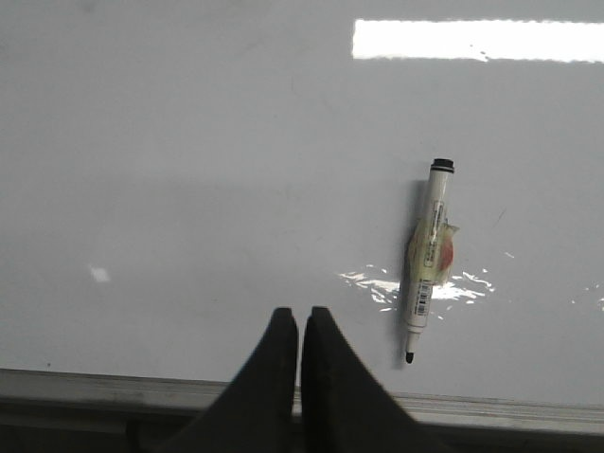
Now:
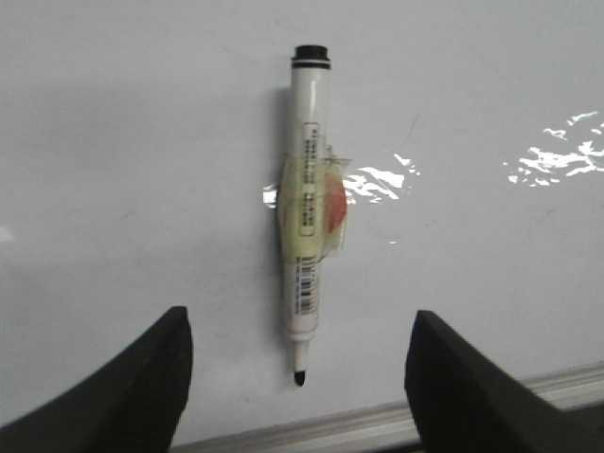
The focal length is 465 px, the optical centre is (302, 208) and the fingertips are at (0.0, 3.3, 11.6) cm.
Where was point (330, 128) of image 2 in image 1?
[447, 208]
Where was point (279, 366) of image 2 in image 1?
[395, 351]
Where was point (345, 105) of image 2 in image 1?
[458, 196]
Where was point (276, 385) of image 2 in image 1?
[391, 363]
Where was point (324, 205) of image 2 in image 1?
[440, 251]
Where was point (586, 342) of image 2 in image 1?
out of view
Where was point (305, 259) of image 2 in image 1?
[425, 280]
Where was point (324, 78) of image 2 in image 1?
[449, 178]
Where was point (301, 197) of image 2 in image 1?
[427, 243]
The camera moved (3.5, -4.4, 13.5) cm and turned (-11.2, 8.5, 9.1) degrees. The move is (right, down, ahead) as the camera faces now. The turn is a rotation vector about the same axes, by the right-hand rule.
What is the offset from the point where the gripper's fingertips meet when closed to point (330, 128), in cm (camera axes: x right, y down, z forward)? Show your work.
Same point in image 1: (447, 208)
Lens distortion: small
Corrected for the turn = (447, 208) rotated by (11.2, -8.5, -9.1) degrees = (368, 100)
Disparity in x = 368 - 330 = 38 px
Pixels from centre = 368 - 302 = 66 px
Depth = (focal length * move right - pixels from centre * move ahead) / disparity = (465 * 3.5 - 66 * 13.5) / 38 = (1627.5 - 891) / 38 = 736.5 / 38 = 19.4 cm
Right of the camera = (x - centre x) * depth / focal length = (330 - 302) * 19.4 / 465 = 1.2 cm
Down from the camera = (y - centre y) * depth / focal length = (128 - 208) * 19.4 / 465 = -3.3 cm
From the fingertips = (right, down, depth) - fingertips = (1.2, -3.3, 19.4) - (0.0, 3.3, 11.6) = (1.2, -6.6, 7.8) cm
Between the fingers? no
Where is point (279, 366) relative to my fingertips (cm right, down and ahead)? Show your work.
Same point in image 1: (395, 351)
Lens distortion: small
Corrected for the turn = (395, 351) rotated by (11.2, -8.5, -9.1) degrees = (336, 244)
Disparity in y = 244 - 366 = -122 px
Pixels from centre = 244 - 208 = 36 px
Depth = (focal length * move down - pixels from centre * move ahead) / disparity = (465 * (-4.4) - 36 * 13.5) / (-122) = (-2046 - 486) / (-122) = -2532 / (-122) = 20.8 cm
Right of the camera = (x - centre x) * depth / focal length = (279 - 302) * 20.8 / 465 = -1.0 cm
Down from the camera = (y - centre y) * depth / focal length = (366 - 208) * 20.8 / 465 = 7.1 cm
From the fingertips = (right, down, depth) - fingertips = (-1.0, 7.1, 20.8) - (0.0, 3.3, 11.6) = (-1.0, 3.8, 9.2) cm
Between the fingers? no
